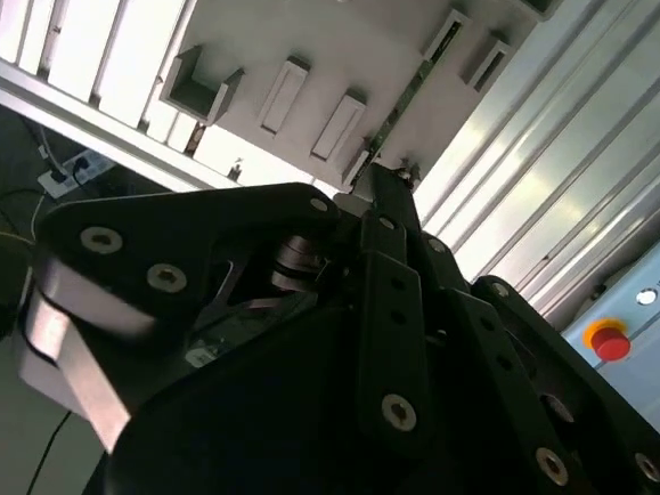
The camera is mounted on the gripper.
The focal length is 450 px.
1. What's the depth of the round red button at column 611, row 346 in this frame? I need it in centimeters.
About 38.0 cm from the camera.
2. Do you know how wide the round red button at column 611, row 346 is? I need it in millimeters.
I'd estimate 31 mm.
